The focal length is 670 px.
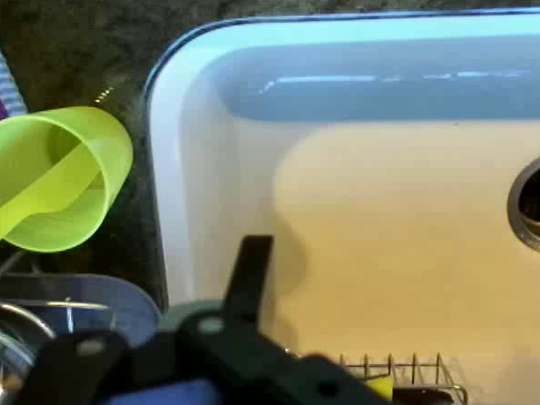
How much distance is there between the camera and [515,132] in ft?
2.171

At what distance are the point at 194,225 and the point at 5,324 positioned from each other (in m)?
0.153

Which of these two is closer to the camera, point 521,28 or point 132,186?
point 521,28

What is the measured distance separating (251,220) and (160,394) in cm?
56.2

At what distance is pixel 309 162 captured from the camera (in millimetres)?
670

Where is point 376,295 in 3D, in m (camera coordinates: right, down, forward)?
(0.116, 0.101, 0.720)

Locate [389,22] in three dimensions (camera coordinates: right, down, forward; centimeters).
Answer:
(7.6, -11.4, 41.5)

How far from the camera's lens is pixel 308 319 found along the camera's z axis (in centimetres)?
73.2

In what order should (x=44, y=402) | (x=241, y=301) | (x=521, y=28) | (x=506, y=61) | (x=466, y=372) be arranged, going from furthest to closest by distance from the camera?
(x=466, y=372) > (x=506, y=61) > (x=521, y=28) > (x=241, y=301) > (x=44, y=402)

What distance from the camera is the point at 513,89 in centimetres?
64.1

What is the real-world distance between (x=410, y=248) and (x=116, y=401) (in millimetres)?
622

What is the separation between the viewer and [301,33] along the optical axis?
0.422 metres

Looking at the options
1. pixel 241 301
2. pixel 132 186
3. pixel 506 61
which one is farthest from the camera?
pixel 506 61

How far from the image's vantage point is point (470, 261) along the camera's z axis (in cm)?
70.6

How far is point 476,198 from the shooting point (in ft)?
2.247

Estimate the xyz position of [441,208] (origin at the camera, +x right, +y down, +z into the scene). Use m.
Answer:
(0.181, 0.006, 0.688)

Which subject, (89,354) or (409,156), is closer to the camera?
(89,354)

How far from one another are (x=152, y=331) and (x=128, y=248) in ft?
0.219

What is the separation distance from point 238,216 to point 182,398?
535 millimetres

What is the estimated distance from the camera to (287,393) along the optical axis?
0.297 feet

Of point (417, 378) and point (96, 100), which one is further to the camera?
point (417, 378)

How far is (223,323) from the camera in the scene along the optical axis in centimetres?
11.8

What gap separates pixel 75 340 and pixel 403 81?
0.569 metres
